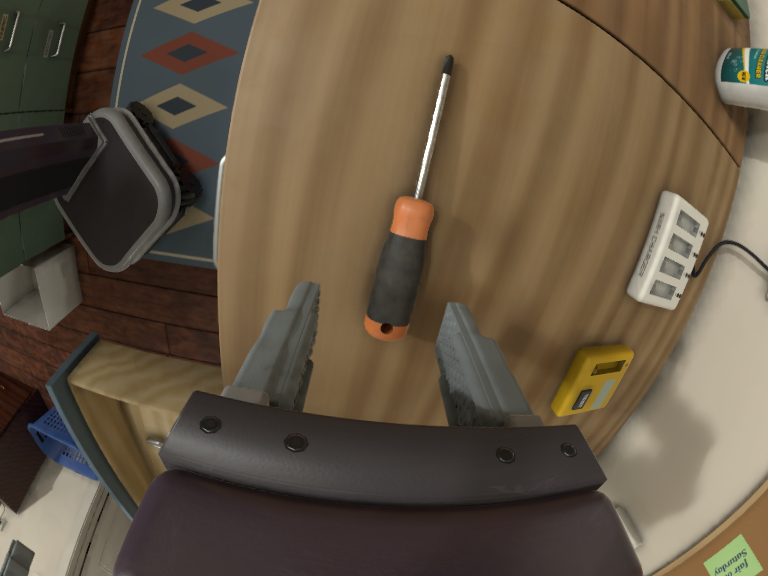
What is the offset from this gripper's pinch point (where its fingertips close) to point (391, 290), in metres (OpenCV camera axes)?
(0.007, -0.013, 0.059)

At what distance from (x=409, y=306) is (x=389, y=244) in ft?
0.145

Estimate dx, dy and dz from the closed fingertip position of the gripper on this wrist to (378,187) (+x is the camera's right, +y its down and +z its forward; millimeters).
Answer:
(-2, -82, 57)

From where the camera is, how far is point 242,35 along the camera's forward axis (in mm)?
739

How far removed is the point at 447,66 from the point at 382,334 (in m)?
0.187

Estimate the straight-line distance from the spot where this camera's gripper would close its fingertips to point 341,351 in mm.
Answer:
122

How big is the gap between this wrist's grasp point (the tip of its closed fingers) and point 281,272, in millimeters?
107

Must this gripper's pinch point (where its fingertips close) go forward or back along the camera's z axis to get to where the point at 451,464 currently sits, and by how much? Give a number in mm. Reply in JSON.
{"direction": "back", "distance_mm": 97}

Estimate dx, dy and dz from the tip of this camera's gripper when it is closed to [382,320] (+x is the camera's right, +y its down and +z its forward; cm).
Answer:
(0.1, 0.8, 6.7)

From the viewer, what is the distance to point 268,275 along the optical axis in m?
0.227

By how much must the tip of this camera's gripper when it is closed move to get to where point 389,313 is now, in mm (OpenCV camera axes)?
(5, 3, 65)

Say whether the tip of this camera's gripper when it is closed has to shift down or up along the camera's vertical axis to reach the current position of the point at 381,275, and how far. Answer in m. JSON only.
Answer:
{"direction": "up", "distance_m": 0.023}

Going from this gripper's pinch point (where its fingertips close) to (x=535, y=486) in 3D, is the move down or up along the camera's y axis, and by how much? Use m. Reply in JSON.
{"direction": "down", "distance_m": 0.025}

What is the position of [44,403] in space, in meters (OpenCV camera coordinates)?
(-2.345, 0.798, 1.234)

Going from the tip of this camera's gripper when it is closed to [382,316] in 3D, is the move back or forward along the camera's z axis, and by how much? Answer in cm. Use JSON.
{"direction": "forward", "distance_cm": 6.6}

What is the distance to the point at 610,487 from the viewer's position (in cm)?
41.0

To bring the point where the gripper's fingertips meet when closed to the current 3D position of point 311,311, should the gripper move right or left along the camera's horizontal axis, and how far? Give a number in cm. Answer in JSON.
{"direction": "left", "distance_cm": 2.7}

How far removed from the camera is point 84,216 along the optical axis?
678mm

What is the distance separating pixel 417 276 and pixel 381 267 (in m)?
0.024

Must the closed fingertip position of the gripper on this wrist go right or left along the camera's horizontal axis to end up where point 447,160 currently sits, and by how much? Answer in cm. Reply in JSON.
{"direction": "right", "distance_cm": 4.5}
